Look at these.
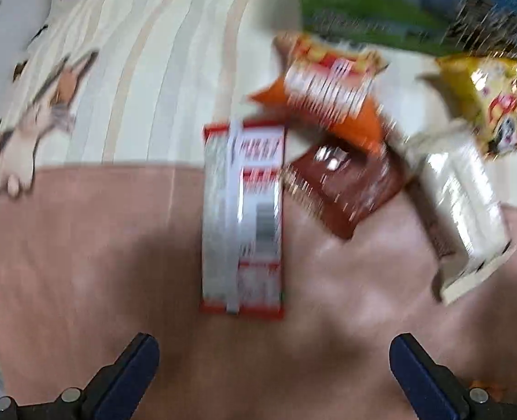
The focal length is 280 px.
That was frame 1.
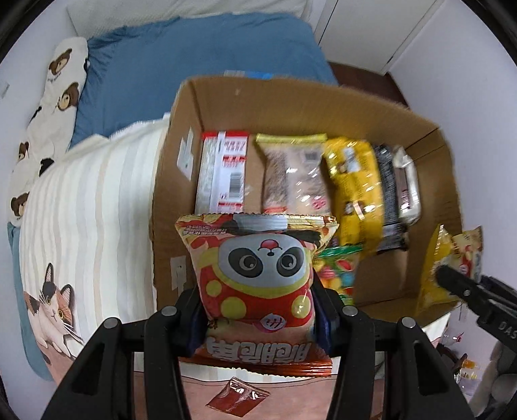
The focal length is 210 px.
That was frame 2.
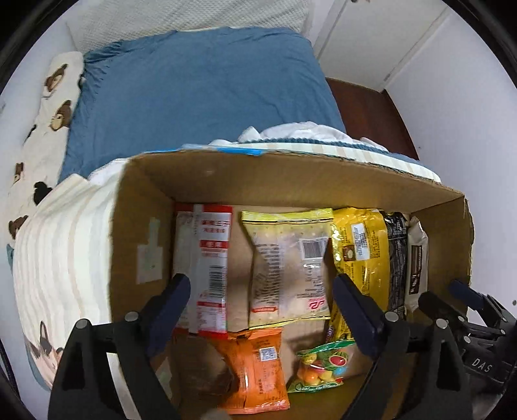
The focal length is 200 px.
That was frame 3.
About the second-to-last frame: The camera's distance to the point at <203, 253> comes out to 8.2 centimeters.
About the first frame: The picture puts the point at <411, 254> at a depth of 17.7 centimeters.
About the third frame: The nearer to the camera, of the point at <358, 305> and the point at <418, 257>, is the point at <358, 305>.
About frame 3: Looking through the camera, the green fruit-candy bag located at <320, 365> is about 15.1 centimeters away.
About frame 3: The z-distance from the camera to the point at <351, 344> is 16.1 centimeters.
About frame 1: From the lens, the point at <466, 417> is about 4.0 centimeters away.
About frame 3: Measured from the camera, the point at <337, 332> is 16.9 centimeters away.
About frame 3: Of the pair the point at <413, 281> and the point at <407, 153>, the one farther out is the point at <407, 153>.
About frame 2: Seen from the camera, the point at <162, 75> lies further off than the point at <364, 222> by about 50.3 centimeters.
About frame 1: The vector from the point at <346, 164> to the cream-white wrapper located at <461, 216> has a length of 8.6 centimeters.
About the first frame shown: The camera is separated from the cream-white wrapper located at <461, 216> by 15.3 centimeters.
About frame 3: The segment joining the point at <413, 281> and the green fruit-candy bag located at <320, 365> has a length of 14.2 centimeters.
